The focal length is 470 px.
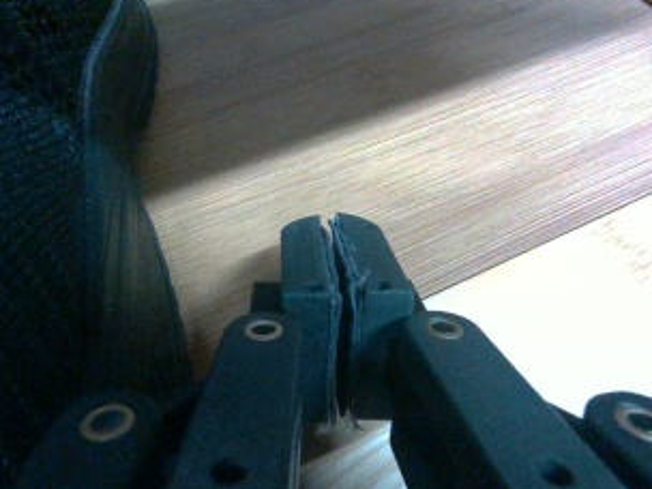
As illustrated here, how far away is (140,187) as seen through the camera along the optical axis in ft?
0.42

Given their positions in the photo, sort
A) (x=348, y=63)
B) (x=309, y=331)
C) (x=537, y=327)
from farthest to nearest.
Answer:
(x=348, y=63) → (x=537, y=327) → (x=309, y=331)

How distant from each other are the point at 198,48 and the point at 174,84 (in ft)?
0.07

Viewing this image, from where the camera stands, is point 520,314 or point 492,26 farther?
point 492,26

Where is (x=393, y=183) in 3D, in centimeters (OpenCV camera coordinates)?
(1.9, -1.7, 13.3)

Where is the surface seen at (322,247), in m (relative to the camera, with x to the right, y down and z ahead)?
(-0.001, 0.001, 0.088)

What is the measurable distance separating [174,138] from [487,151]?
0.309 ft

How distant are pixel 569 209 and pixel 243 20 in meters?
0.13

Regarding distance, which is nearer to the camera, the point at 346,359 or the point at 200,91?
the point at 346,359

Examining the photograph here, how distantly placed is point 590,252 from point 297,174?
7.9 cm

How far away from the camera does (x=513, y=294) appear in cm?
11.6

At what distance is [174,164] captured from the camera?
5.33 inches

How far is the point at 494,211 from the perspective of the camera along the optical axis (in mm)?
129

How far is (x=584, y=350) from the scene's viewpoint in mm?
112

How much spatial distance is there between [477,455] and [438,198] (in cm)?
9.0

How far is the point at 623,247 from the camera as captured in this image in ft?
0.41

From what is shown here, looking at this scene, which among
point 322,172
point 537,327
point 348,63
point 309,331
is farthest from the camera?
point 348,63

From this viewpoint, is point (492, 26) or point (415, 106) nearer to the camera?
point (415, 106)

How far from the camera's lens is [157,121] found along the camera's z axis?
14.5cm

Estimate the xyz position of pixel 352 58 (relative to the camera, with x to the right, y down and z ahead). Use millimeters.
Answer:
(9, -64, 162)

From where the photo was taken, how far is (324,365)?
7.7 centimetres

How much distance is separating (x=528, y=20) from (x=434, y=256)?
0.359ft

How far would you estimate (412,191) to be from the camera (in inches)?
5.18
